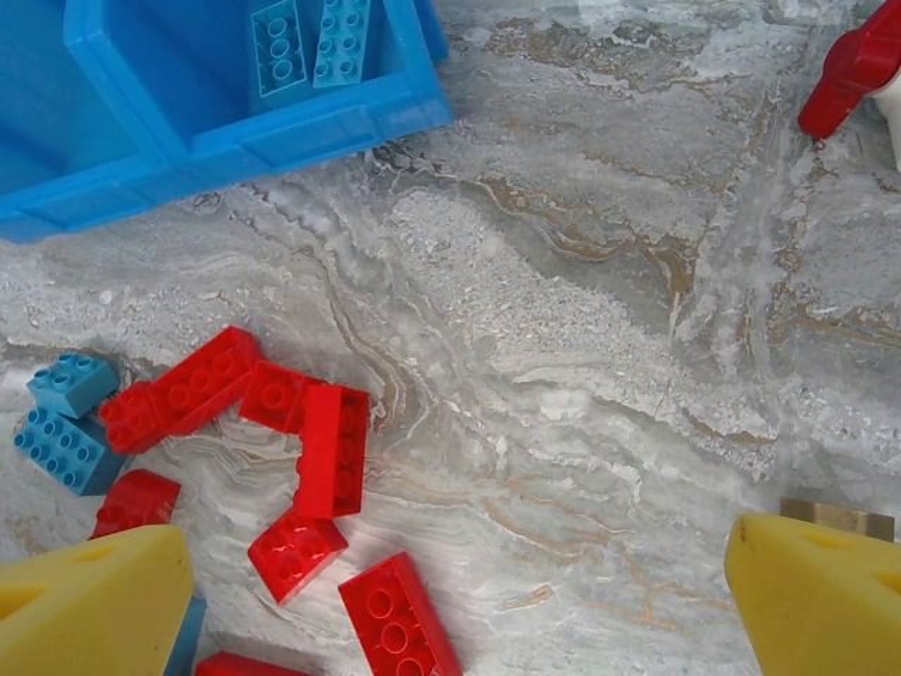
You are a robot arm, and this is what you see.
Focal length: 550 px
If I poke the right side of the light blue brick at (x=348, y=49), as seen in the image, does it move closer to the small blue brick at (x=79, y=380)?
[A] yes
[B] no
Answer: [A]
If the gripper and the small blue brick at (x=79, y=380) were listed in the camera's left-to-right order, would the small blue brick at (x=79, y=380) come last?
[A] yes
[B] no
Answer: [B]
To tap the light blue brick at (x=348, y=49) on the edge nearest to the gripper, which edge should the gripper aim for, right or left as seen by the camera?
[A] right
[B] left
Answer: [A]
